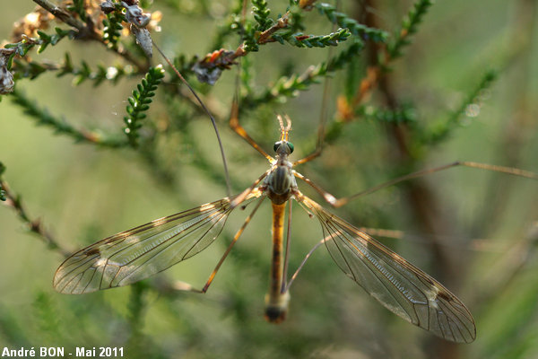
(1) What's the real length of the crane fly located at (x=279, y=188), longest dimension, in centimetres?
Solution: 3.3 centimetres
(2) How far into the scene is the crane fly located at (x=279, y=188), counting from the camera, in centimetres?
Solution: 5.7 centimetres
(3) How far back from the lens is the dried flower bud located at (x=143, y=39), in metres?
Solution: 0.043 metres
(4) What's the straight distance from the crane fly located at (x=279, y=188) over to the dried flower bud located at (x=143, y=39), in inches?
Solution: 0.8 inches
